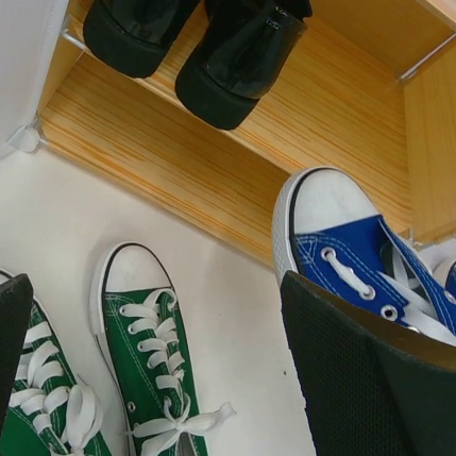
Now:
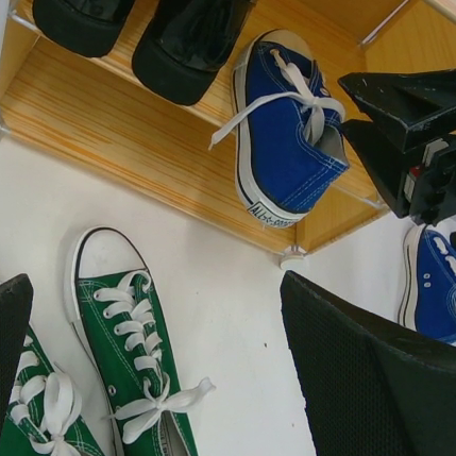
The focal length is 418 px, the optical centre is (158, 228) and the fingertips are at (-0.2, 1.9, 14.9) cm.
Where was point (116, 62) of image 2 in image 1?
[159, 83]
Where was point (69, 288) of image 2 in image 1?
[95, 301]
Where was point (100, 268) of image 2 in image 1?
[127, 283]
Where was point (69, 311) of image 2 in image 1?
[94, 324]
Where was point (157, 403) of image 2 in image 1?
[177, 424]
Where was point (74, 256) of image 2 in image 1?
[103, 270]
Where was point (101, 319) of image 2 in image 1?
[125, 334]
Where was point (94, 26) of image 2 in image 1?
[141, 48]
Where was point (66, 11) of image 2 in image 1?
[116, 32]
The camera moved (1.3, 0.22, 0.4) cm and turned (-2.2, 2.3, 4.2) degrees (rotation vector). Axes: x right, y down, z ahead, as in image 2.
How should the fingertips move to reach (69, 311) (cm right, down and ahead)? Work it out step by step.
In image 1: (94, 324)
Lens distortion: small
With the camera's turn undone = (94, 324) rotated by (2.2, -2.3, -4.2) degrees = (84, 313)
Parallax in x = 84 - 69 = 15 px
Pixels from centre = 84 - 158 = -74 px
Depth = (focal length × move right - pixels from centre × move ahead) / parallax = (418 × 1.3 - (-74) × 0.4) / 15 = (543.4 - (-29.6)) / 15 = 573 / 15 = 38.2 cm
Right of the camera = (x - centre x) × depth / focal length = (69 - 158) × 38.2 / 418 = -8.1 cm
Down from the camera = (y - centre y) × depth / focal length = (311 - 228) × 38.2 / 418 = 7.6 cm
Offset = (right, down, depth) - fingertips = (-8.1, 7.6, 38.2) - (-0.2, 1.9, 14.9) = (-7.9, 5.7, 23.3) cm
Between the fingers? no
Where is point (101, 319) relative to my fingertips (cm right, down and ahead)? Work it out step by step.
In image 1: (125, 334)
Lens distortion: small
With the camera's turn undone = (125, 334) rotated by (2.2, -2.3, -4.2) degrees = (116, 320)
Parallax in x = 116 - 101 = 15 px
Pixels from centre = 116 - 158 = -42 px
Depth = (focal length × move right - pixels from centre × move ahead) / parallax = (418 × 1.3 - (-42) × 0.4) / 15 = (543.4 - (-16.8)) / 15 = 560.2 / 15 = 37.3 cm
Right of the camera = (x - centre x) × depth / focal length = (101 - 158) × 37.3 / 418 = -5.1 cm
Down from the camera = (y - centre y) × depth / focal length = (319 - 228) × 37.3 / 418 = 8.1 cm
Offset = (right, down, depth) - fingertips = (-5.1, 8.1, 37.3) - (-0.2, 1.9, 14.9) = (-4.9, 6.2, 22.4) cm
Between the fingers? no
